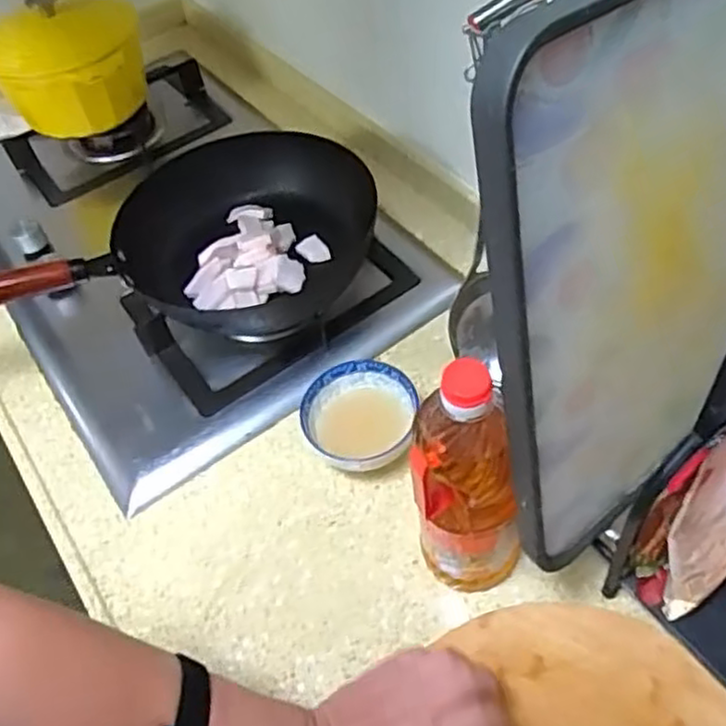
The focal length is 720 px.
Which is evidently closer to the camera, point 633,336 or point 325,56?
point 633,336

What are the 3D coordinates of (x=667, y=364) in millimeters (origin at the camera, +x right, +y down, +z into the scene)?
(208, -1, 478)

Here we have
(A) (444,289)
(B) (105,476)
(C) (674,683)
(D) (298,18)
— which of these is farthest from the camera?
(D) (298,18)

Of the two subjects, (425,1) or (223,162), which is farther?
(425,1)

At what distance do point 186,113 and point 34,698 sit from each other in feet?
3.05

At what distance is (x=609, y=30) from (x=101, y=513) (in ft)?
2.02

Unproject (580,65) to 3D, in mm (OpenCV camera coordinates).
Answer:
(98, -134, 307)

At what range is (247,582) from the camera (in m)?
0.66

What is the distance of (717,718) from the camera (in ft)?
1.73

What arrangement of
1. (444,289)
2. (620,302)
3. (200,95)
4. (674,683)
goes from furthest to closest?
(200,95) → (444,289) → (674,683) → (620,302)

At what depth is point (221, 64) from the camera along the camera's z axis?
116.9cm

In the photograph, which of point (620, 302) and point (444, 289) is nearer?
point (620, 302)

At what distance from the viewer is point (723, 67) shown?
0.36m

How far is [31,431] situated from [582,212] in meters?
0.64

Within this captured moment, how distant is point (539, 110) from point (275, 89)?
0.85 meters

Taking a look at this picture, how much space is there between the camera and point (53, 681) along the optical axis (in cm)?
38.0

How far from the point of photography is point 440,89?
1349 mm

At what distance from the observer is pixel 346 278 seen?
72.7 cm

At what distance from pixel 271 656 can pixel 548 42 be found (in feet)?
1.72

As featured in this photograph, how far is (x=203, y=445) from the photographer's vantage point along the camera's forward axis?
2.443 feet

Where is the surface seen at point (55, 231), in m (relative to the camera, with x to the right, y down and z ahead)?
(-0.433, -0.191, 1.031)

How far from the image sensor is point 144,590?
66.7 centimetres

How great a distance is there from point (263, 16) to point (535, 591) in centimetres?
107.9
